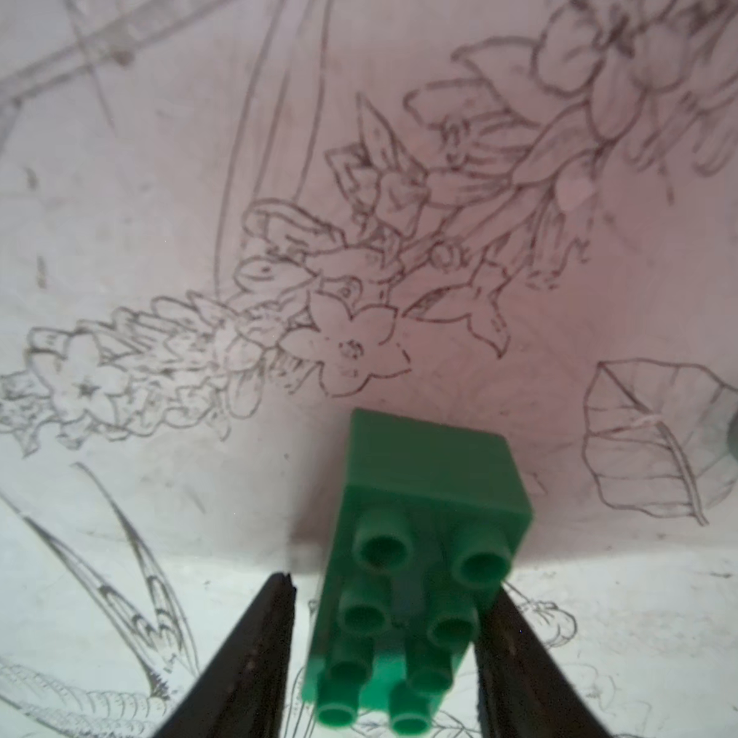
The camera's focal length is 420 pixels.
[request] camera image wise should i go up or down to be aiming at the long green brick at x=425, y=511
[reply] up
